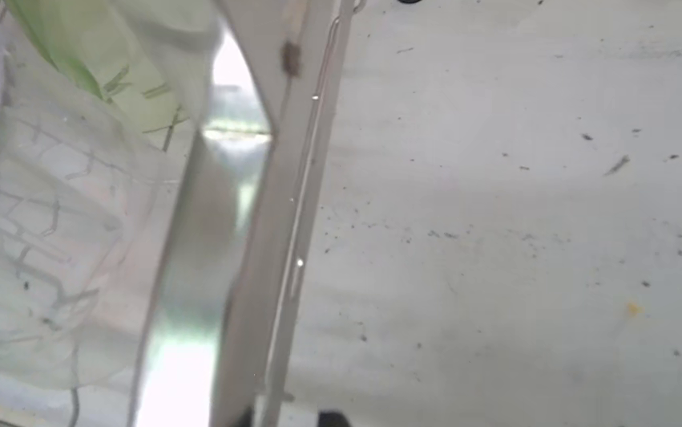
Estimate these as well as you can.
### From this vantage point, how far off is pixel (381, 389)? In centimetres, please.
Pixel (381, 389) sits about 20.6 cm away.

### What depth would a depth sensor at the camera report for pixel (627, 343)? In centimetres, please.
About 20.5 cm.

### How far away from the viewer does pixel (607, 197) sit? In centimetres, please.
About 22.3 cm.

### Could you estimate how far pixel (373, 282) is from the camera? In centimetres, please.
That's 21.9 cm.

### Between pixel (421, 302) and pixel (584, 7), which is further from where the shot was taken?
pixel (584, 7)

